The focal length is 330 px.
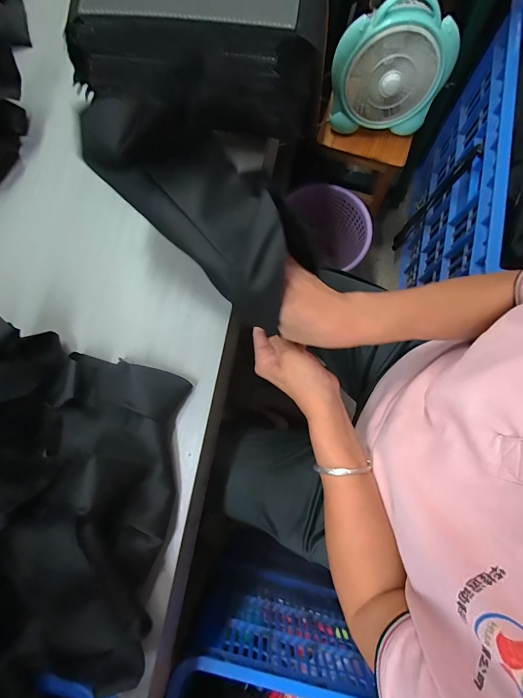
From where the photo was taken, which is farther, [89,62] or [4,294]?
[4,294]

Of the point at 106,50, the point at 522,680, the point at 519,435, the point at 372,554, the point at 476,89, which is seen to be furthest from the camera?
the point at 476,89

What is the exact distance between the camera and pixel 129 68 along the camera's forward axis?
379mm

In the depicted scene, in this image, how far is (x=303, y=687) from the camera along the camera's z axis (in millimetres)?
474

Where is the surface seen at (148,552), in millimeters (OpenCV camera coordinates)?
(-124, 222, 365)

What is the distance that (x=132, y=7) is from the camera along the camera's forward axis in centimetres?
43.6

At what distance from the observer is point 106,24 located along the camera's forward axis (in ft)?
1.116

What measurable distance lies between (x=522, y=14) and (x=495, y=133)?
0.242m

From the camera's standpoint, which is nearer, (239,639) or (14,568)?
(14,568)

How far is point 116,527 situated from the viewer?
0.343 meters

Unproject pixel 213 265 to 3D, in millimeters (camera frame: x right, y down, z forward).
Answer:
(-45, -79, 315)

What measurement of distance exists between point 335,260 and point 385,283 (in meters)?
0.210

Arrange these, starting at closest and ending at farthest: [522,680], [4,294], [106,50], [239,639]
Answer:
1. [522,680]
2. [106,50]
3. [4,294]
4. [239,639]

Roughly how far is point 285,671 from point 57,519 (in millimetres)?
426

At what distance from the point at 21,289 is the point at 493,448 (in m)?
0.557

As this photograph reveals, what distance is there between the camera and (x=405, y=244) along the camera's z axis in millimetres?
1080

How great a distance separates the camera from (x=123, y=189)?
328mm

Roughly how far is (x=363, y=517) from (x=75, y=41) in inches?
23.00

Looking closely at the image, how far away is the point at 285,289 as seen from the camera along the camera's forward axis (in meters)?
0.317

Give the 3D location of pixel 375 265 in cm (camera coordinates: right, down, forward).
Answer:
(41.3, -30.1, 120.7)

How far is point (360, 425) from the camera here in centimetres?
43.8

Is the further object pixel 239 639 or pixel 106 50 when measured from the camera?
pixel 239 639

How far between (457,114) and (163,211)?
995 millimetres
